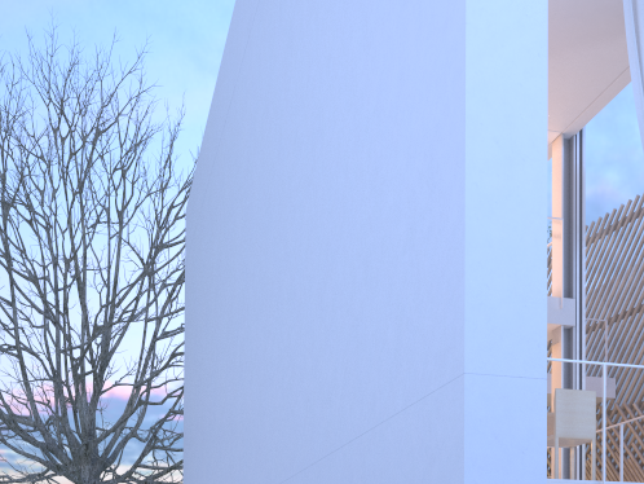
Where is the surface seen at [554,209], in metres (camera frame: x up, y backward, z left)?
(0.21, -6.83, -1.43)

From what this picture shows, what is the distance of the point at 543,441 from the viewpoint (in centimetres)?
226

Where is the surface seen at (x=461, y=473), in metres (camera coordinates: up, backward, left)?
(-0.47, -2.22, -0.29)

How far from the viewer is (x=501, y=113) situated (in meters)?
2.47

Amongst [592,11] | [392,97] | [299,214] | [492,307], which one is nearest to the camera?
[492,307]

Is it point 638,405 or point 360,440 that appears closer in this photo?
point 360,440

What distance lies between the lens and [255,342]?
214 inches

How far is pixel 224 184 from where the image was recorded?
716 centimetres

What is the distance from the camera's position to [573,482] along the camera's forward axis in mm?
4239

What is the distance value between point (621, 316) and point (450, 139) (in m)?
6.69

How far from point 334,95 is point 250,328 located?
2.02 meters

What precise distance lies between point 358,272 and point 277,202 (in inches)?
67.0

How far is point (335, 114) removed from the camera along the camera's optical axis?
3.84m

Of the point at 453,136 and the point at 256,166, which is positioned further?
the point at 256,166

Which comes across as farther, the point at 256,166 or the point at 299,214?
the point at 256,166

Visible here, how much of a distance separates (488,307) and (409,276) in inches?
18.3

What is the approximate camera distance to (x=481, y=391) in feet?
7.44

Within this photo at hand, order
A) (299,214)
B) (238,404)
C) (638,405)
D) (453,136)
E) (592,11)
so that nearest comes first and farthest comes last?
(453,136) → (299,214) → (592,11) → (238,404) → (638,405)

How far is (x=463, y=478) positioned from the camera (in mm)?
2203

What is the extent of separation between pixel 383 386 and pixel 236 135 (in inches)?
154

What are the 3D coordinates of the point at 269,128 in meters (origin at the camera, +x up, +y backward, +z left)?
(0.48, -5.34, 0.23)

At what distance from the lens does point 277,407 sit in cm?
466

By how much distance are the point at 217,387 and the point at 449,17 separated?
4704 millimetres
